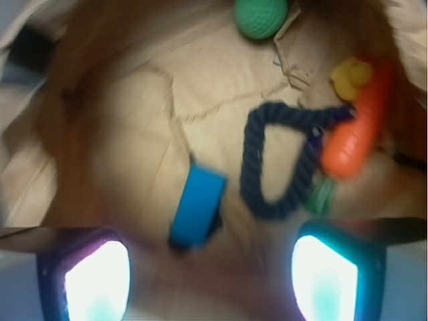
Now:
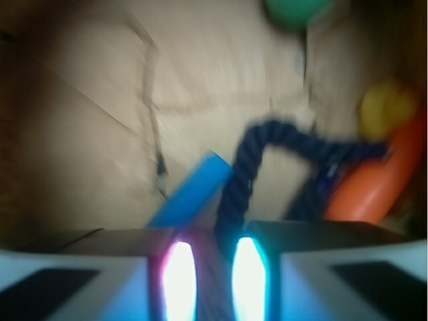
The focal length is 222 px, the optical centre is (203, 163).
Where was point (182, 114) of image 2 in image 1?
[200, 119]
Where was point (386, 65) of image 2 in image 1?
[344, 46]
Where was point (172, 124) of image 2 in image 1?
[195, 128]
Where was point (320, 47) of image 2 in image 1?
[289, 48]
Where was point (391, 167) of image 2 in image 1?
[361, 119]
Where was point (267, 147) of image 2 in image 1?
[267, 126]
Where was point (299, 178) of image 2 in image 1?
[297, 146]
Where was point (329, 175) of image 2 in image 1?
[315, 136]
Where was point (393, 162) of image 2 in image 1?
[362, 115]
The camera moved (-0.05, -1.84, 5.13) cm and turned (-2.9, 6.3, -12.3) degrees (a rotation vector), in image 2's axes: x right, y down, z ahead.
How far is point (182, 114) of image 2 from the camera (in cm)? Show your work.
Same point in image 1: (200, 119)
Lens distortion: small
With the camera's turn undone = (200, 119) rotated by (2.9, -6.3, 12.3) degrees = (186, 105)
Parallax in y = 105 - 114 = -9 px, too small to triangulate
Depth by eye ~ 13.7 cm
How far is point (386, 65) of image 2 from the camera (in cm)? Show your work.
Same point in image 1: (344, 46)
Lens distortion: too large to triangulate
Depth by eye ~ 12.8 cm
